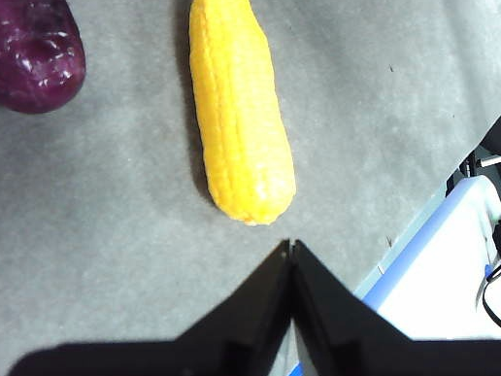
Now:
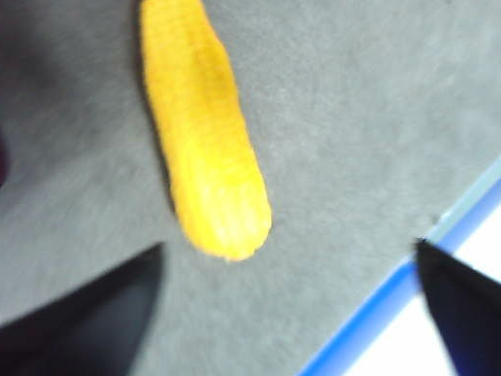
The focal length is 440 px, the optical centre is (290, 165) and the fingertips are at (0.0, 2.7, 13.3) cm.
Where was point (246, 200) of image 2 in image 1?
[280, 162]
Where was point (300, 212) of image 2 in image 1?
[294, 209]
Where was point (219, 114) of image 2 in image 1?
[262, 85]
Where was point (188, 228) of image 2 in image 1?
[226, 183]
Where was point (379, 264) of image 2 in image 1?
[352, 273]
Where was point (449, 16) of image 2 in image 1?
[391, 81]
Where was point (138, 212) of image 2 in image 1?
[166, 173]
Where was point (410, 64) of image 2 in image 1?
[369, 108]
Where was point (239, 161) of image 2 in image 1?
[276, 128]
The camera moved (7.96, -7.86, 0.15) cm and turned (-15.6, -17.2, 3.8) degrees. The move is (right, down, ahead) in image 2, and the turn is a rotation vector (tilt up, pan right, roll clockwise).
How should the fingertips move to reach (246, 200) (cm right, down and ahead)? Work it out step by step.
In image 1: (280, 162)
Lens distortion: small
Corrected for the turn = (280, 162) rotated by (15.6, 17.2, -3.8) degrees = (414, 31)
Disparity in y = 31 - 200 = -169 px
Pixels from centre = 31 - 165 = -134 px
Depth = (focal length × move down - pixels from centre × move ahead) / disparity = (440 × (-7.86) - (-134) × 0.15) / (-169) = (-3458.4 - (-20.1)) / (-169) = -3438.3 / (-169) = 20.3 cm
Right of the camera = (x - centre x) × depth / focal length = (246 - 290) × 20.3 / 440 = -2.0 cm
Down from the camera = (y - centre y) × depth / focal length = (200 - 165) × 20.3 / 440 = 1.6 cm
From the fingertips = (right, down, depth) - fingertips = (-2.0, 1.6, 20.3) - (0.0, 2.7, 13.3) = (-2.0, -1.1, 7.0) cm
If I closed now, would that point be between the fingertips? no
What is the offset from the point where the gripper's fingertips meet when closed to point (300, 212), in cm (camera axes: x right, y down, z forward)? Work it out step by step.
In image 1: (294, 209)
Lens distortion: small
Corrected for the turn = (294, 209) rotated by (15.6, 17.2, -3.8) degrees = (431, 82)
Disparity in x = 431 - 300 = 131 px
Pixels from centre = 431 - 290 = 141 px
Depth = (focal length × move right - pixels from centre × move ahead) / disparity = (440 × 7.96 - 141 × 0.15) / 131 = (3502.4 - 21.15) / 131 = 3481.25 / 131 = 26.6 cm
Right of the camera = (x - centre x) × depth / focal length = (300 - 290) × 26.6 / 440 = 0.6 cm
Down from the camera = (y - centre y) × depth / focal length = (212 - 165) × 26.6 / 440 = 2.8 cm
From the fingertips = (right, down, depth) - fingertips = (0.6, 2.8, 26.6) - (0.0, 2.7, 13.3) = (0.6, 0.1, 13.3) cm
If I closed now, would that point be between the fingertips? no
